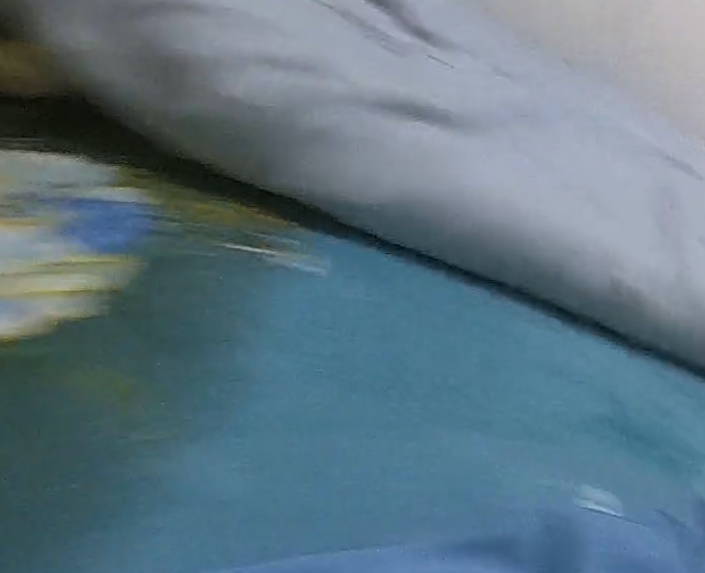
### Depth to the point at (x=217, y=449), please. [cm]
24.5 cm

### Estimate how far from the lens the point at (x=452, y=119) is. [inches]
18.3 in

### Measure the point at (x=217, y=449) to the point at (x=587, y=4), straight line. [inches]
61.7 in

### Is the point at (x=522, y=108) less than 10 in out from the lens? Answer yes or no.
no

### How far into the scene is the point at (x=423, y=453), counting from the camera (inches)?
10.9 in

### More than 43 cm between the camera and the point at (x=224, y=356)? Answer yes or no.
no

